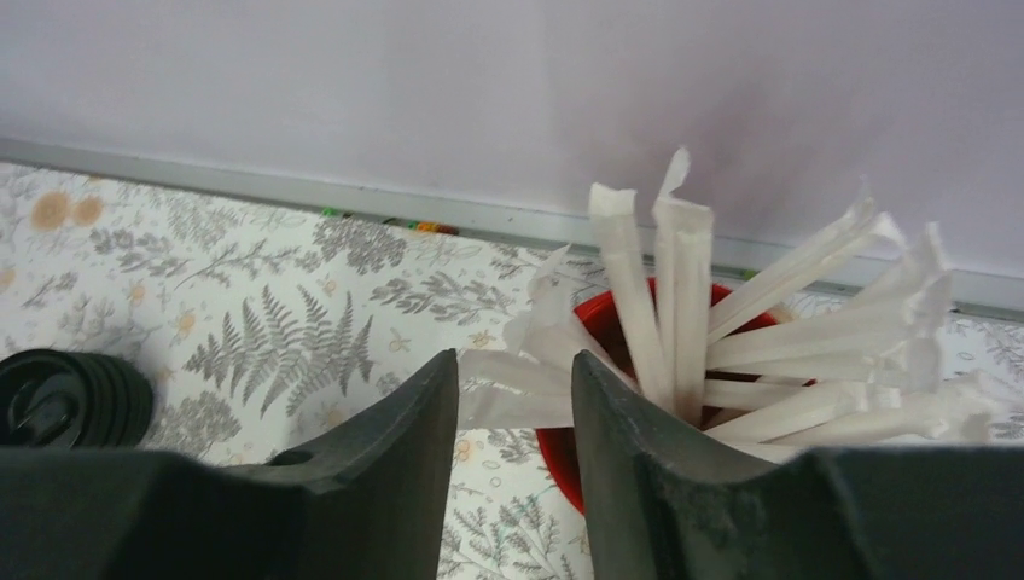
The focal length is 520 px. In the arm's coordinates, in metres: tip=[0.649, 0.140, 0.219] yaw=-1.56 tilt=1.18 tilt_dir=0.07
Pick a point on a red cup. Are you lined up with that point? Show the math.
Red cup: at (599, 314)
Where the gripper would land, going straight down: (529, 375)
Error right in the picture ≈ 0.024 m
Error up in the picture ≈ 0.029 m
Picture right, in the arm's axes = (cos(yaw), sin(yaw)) = (cos(-1.56), sin(-1.56)) = (0.011, -1.000)
Picture up, in the arm's axes = (-sin(yaw), cos(yaw)) = (1.000, 0.011)
Move = error right × picture right + error up × picture up = 0.024 × (0.011, -1.000) + 0.029 × (1.000, 0.011) = (0.029, -0.024) m
Goal = tip + move = (0.649, 0.140) + (0.029, -0.024) = (0.678, 0.116) m
Distance to move = √(0.029² + (-0.024)²) = 0.038 m
Lined up (within 0.02 m)? 0.038 ≥ 0.02, so no
